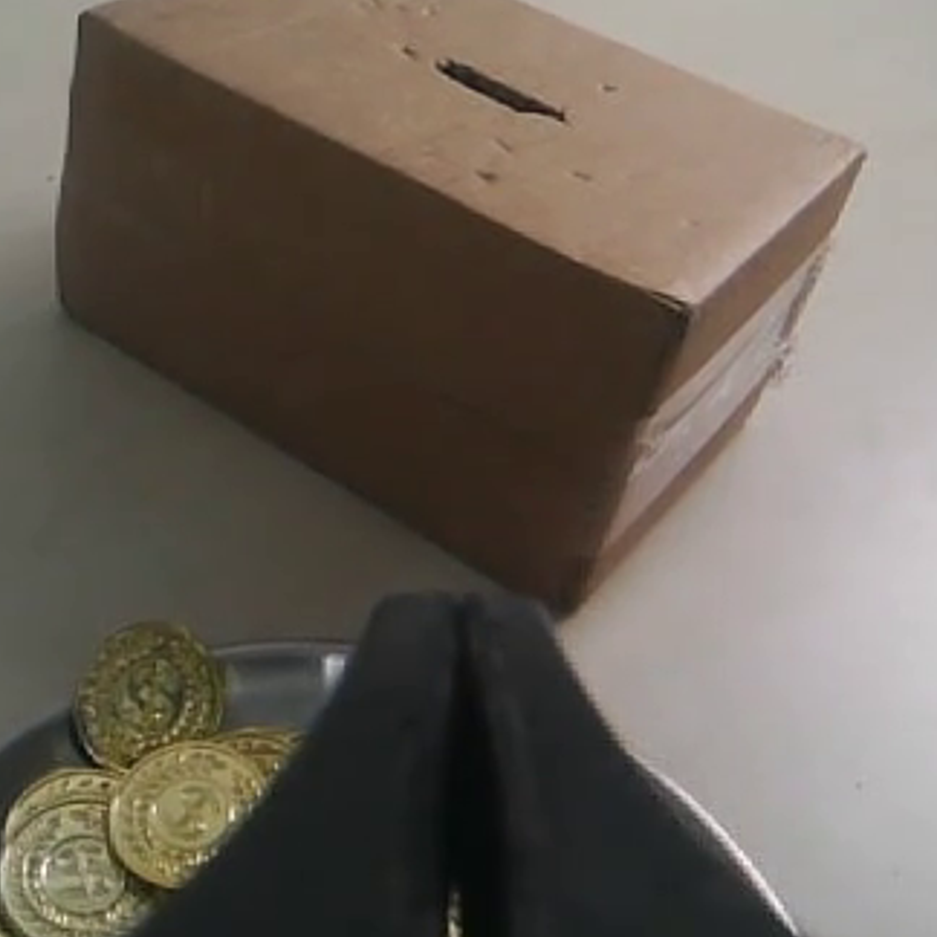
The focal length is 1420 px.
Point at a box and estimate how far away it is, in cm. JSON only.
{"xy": [484, 255], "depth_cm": 34.9}
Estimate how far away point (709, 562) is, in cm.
41.8
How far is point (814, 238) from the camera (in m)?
0.42
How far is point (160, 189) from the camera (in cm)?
40.3
